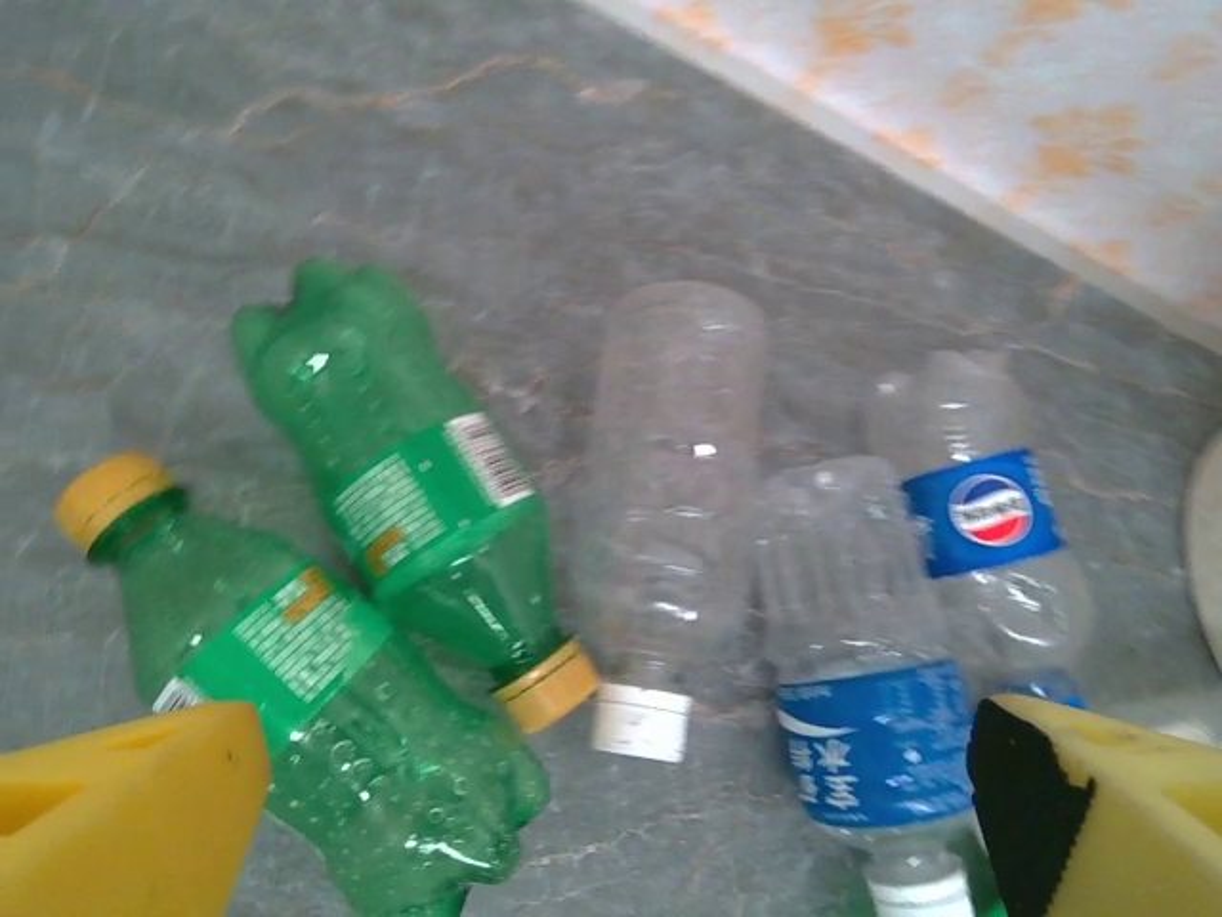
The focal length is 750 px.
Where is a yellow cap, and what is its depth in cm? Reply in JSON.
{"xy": [125, 478], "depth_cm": 21.0}
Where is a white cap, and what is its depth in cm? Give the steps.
Pixel: (638, 721)
Opposite edges: (596, 715), (686, 730)
Span in pixels = √((686 − 596)² + (730 − 715)²) = 91 px
True span ≈ 2.9 cm
Distance = focal length × true span / span in pixels = 750 × 2.9 / 91 = 23.9 cm
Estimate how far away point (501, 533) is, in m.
0.222
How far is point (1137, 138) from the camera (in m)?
0.391
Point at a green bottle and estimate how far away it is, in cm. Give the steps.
Pixel: (413, 791)
Opposite edges: (86, 474), (497, 881)
Span in pixels = √((497 − 86)² + (881 − 474)²) = 578 px
True span ≈ 15.8 cm
Distance = focal length × true span / span in pixels = 750 × 15.8 / 578 = 20.5 cm
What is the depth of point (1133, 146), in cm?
39.5
